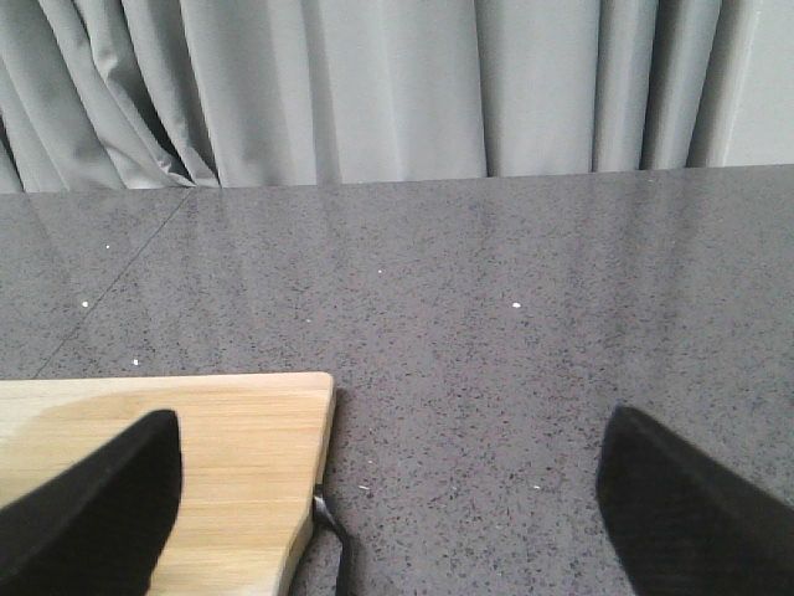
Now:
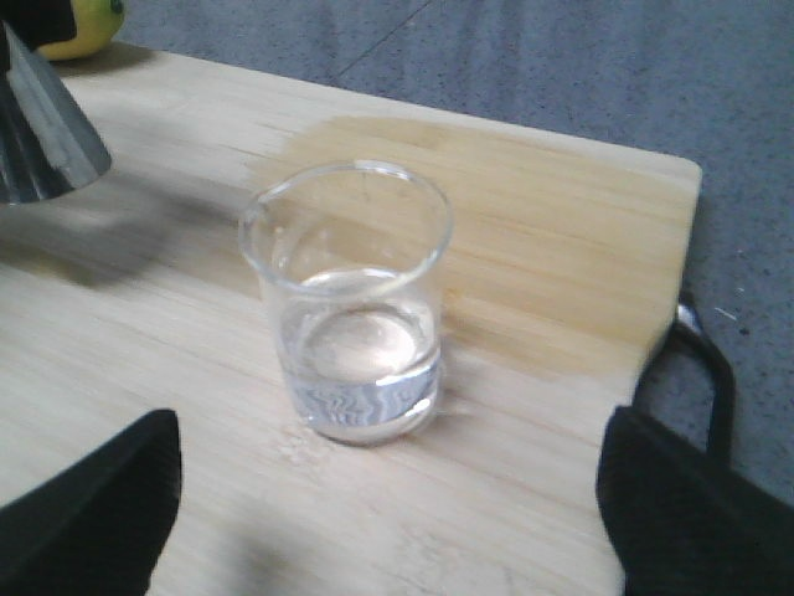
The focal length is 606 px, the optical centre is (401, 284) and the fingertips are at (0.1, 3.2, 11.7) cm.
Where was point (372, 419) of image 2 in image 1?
out of view
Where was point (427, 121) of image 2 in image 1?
[125, 391]
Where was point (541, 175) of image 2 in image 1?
[217, 418]
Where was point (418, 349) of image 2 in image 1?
out of view
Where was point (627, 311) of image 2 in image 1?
[276, 518]
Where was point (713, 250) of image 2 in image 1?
[352, 434]
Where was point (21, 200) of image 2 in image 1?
out of view
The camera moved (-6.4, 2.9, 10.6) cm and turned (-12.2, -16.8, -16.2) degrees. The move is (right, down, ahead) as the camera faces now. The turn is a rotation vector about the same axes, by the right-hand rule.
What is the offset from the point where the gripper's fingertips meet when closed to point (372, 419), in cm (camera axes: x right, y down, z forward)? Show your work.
Same point in image 1: out of view, so can't triangulate
Depth ~ 15.8 cm
Right of the camera = (x - centre x) * depth / focal length = (372 - 401) * 15.8 / 606 = -0.8 cm
Down from the camera = (y - centre y) * depth / focal length = (419 - 284) * 15.8 / 606 = 3.5 cm
From the fingertips = (right, down, depth) - fingertips = (-0.8, 3.5, 15.8) - (0.1, 3.2, 11.7) = (-0.9, 0.3, 4.1) cm
Would closing now pinch that exact spot? no
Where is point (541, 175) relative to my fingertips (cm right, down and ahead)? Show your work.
Same point in image 1: (217, 418)
Lens distortion: small
Corrected for the turn = (217, 418) rotated by (12.2, 16.8, 16.2) degrees = (390, 256)
Disparity in x = 390 - 541 = -151 px
Pixels from centre = 390 - 401 = -11 px
Depth = (focal length * move right - pixels from centre * move ahead) / disparity = (606 * (-6.4) - (-11) * 10.6) / (-151) = (-3878.4 - (-116.6)) / (-151) = -3761.8 / (-151) = 24.9 cm
Right of the camera = (x - centre x) * depth / focal length = (541 - 401) * 24.9 / 606 = 5.8 cm
Down from the camera = (y - centre y) * depth / focal length = (175 - 284) * 24.9 / 606 = -4.5 cm
From the fingertips = (right, down, depth) - fingertips = (5.8, -4.5, 24.9) - (0.1, 3.2, 11.7) = (5.7, -7.7, 13.2) cm
Would closing now pinch that exact spot? no
